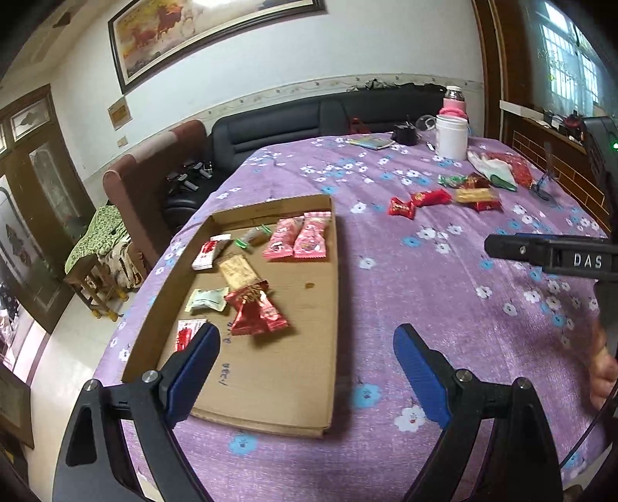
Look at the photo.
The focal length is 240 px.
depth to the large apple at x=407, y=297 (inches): not found
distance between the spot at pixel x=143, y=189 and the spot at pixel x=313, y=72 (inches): 54.5
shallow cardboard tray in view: yes
